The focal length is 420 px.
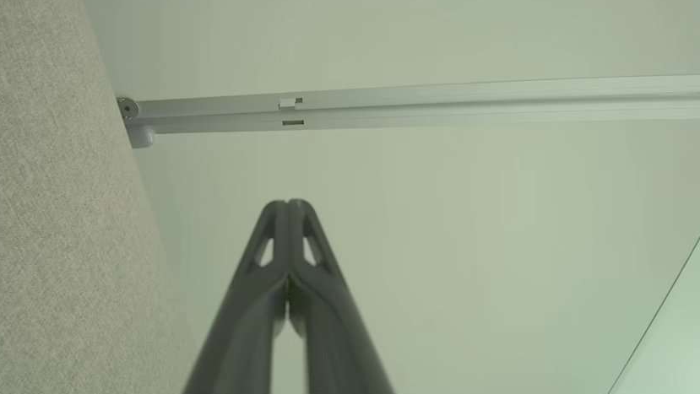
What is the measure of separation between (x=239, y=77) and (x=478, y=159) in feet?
1.29

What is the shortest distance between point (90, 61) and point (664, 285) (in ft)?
3.25

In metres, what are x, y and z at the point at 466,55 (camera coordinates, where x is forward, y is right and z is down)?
(0.604, 0.158, -0.196)

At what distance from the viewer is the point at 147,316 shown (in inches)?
13.94

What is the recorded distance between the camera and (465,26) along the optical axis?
1.910ft

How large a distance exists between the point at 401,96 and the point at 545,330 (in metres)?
0.60

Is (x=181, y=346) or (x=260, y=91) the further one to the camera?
(x=260, y=91)

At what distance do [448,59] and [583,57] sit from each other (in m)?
0.18

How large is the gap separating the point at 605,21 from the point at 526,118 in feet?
0.49

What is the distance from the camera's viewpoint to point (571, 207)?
75.1 centimetres

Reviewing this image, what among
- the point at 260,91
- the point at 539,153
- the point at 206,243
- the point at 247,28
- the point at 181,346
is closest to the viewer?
the point at 181,346

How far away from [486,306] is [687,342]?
0.46m

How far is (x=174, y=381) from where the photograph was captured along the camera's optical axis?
0.42 metres

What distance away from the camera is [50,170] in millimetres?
214

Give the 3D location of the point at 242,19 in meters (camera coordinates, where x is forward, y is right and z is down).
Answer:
(0.555, -0.147, -0.247)

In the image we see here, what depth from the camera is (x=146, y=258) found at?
359mm

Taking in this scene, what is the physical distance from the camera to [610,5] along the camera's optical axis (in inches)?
22.72

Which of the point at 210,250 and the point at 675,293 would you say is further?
the point at 675,293

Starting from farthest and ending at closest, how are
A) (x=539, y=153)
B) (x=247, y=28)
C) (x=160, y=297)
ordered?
(x=539, y=153), (x=247, y=28), (x=160, y=297)

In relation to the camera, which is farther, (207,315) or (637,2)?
(207,315)

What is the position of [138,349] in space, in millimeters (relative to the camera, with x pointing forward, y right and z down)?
(332, -180, 133)

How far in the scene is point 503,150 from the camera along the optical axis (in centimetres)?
69.1

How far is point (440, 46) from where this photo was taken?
595mm
